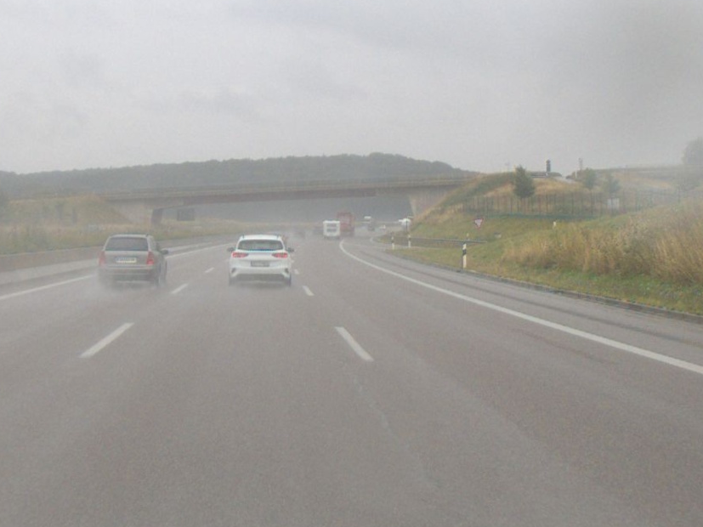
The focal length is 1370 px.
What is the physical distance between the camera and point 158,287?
3573 centimetres

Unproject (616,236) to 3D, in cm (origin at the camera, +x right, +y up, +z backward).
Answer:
(861, 83, -4521)

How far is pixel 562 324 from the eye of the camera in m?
24.1

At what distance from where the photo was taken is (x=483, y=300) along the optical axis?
3213cm

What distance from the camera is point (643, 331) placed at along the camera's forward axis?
2274 centimetres

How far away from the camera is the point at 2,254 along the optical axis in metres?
39.5

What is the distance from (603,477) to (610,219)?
4814cm

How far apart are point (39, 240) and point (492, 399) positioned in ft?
118

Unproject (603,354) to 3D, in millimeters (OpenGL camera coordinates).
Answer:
(3283, -1127, -18125)

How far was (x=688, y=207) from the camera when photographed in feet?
139

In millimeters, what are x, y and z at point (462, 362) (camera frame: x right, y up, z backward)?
(1326, -1136, -16658)

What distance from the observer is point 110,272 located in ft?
116

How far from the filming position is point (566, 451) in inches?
387

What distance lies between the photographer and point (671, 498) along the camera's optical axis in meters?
8.30

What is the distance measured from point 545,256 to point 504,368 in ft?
136

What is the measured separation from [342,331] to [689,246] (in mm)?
20151

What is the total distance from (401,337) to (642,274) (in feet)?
70.5
